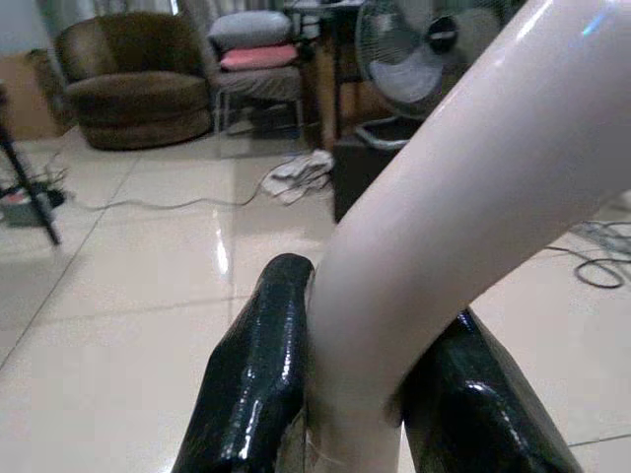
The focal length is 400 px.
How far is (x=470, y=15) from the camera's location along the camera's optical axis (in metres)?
1.04

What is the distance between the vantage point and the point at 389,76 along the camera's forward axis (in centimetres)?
108.8

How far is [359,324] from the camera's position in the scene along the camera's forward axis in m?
0.06

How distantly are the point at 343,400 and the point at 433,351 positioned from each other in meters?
0.02

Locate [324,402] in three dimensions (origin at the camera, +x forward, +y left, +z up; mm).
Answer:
(70, -2, -30)

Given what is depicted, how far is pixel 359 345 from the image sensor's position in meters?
0.06

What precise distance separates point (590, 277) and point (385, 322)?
1220mm

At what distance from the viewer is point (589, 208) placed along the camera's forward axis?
0.07 m

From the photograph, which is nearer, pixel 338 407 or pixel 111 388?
pixel 338 407

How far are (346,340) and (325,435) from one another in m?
0.03

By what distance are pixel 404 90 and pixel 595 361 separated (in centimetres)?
79.8

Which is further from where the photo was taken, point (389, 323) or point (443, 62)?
point (443, 62)

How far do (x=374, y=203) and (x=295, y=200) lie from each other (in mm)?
1421

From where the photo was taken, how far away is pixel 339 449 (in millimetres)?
78

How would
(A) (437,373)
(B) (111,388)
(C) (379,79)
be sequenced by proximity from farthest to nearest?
(C) (379,79), (B) (111,388), (A) (437,373)

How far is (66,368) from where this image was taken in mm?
891

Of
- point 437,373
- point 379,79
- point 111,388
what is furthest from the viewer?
point 379,79

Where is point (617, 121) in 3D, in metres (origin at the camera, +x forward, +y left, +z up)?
(0.064, -0.049, 0.018)

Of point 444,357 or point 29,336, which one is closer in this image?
point 444,357

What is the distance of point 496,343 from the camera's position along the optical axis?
63mm

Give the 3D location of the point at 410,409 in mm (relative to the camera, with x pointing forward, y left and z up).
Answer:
(69, -16, -30)

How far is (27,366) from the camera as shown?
2.955ft
